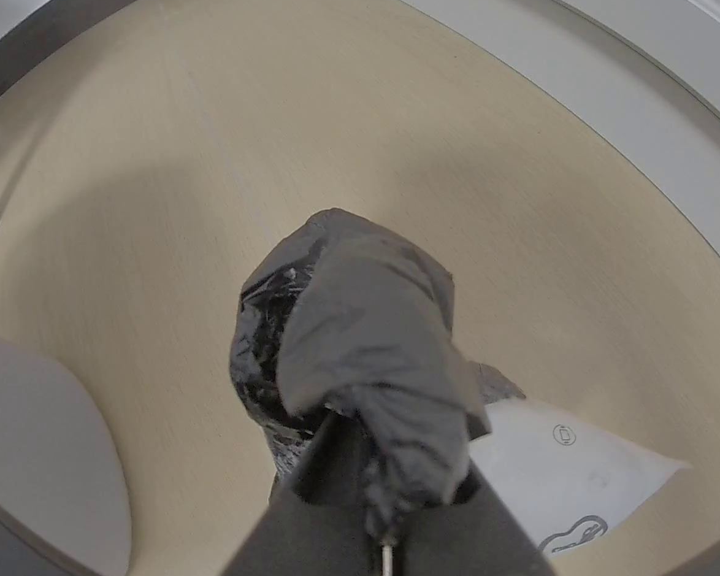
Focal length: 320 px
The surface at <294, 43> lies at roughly 26.7 cm from the camera.
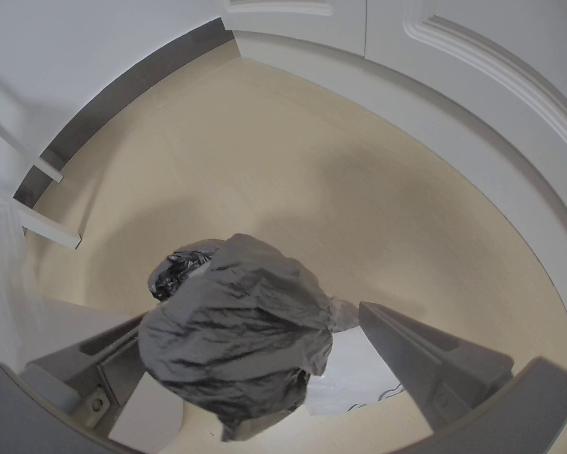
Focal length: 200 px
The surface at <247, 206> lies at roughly 23.6 cm from the camera.
